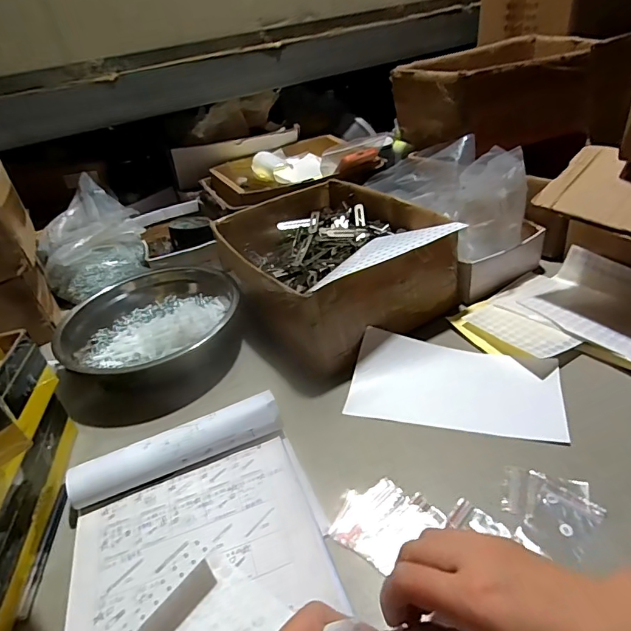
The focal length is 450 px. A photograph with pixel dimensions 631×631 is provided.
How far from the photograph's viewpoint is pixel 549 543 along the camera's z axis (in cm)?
37.6

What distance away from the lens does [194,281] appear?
0.69m

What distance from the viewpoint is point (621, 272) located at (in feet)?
1.97

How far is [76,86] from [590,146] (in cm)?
79.6

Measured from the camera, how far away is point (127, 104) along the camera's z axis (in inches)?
32.41

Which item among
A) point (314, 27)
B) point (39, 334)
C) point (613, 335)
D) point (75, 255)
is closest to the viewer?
point (613, 335)

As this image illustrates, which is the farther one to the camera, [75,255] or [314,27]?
[314,27]

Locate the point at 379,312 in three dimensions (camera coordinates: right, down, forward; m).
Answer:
(0.081, -0.003, 0.581)

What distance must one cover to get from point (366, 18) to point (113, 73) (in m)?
0.53

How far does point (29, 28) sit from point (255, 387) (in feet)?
2.23

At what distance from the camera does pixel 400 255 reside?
1.807ft

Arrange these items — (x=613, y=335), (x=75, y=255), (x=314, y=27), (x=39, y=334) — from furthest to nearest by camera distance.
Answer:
(x=314, y=27) → (x=75, y=255) → (x=39, y=334) → (x=613, y=335)

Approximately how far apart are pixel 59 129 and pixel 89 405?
19.97 inches

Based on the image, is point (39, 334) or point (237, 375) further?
point (39, 334)

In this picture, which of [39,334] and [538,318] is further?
[39,334]

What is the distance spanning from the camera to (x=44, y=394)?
479mm

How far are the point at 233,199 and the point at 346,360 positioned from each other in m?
0.41

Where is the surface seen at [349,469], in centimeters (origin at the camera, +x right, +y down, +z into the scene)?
(3.4, 15.4, 45.4)

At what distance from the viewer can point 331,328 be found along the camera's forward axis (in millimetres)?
542

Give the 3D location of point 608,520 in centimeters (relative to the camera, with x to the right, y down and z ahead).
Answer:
(24.8, 17.4, 38.5)

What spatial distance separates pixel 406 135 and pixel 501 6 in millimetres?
346

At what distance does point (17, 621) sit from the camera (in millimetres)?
372

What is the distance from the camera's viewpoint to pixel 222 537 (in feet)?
1.32
